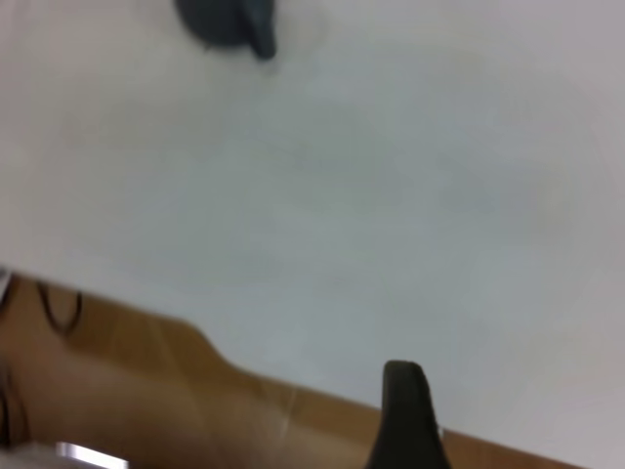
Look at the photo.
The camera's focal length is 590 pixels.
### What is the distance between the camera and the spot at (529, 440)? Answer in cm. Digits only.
46.0

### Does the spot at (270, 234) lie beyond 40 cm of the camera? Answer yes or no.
Yes

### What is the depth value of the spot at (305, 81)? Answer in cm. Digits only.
55.6

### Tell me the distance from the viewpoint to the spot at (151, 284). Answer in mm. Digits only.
497

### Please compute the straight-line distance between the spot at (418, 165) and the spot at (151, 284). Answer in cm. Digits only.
25.4

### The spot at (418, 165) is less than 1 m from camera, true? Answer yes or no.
Yes

